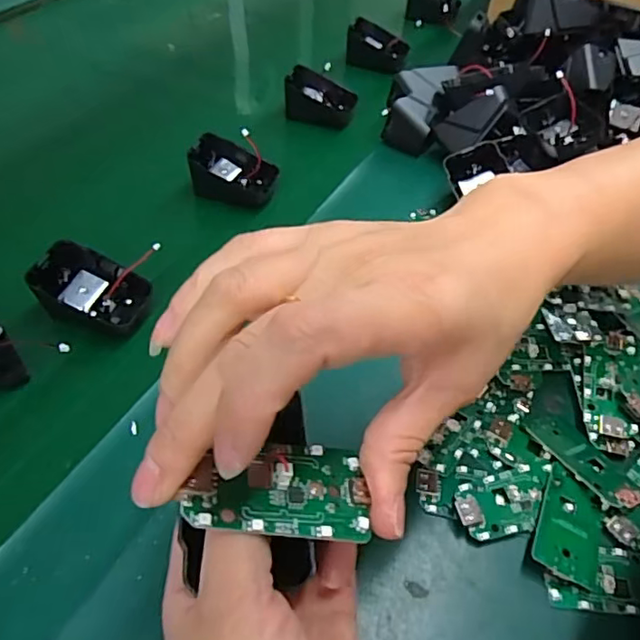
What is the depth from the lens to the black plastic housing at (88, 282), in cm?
35.8
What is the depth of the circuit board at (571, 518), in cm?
28.3
